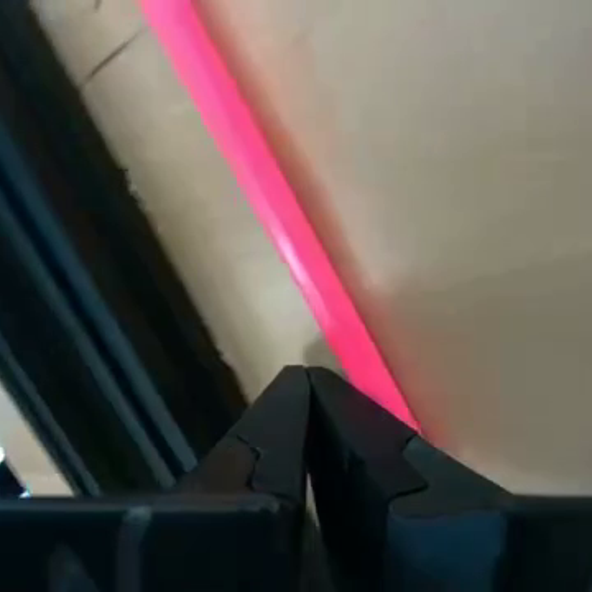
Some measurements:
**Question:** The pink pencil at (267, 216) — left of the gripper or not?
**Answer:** yes

